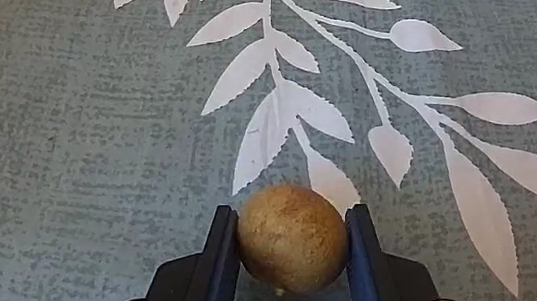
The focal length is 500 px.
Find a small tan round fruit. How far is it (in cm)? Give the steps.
Location: (292, 237)
Edges: (237, 239), (347, 239)
Apparent size = 347 - 237 = 110 px
Physical size ≈ 2.5 cm
Distance = focal length · physical size / apparent size = 500 · 2.5 / 110 = 11.4 cm
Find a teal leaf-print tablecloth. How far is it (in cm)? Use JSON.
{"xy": [15, 126], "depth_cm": 15.3}
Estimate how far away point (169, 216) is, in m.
0.14
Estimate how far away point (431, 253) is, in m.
0.13
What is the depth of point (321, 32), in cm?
19.2
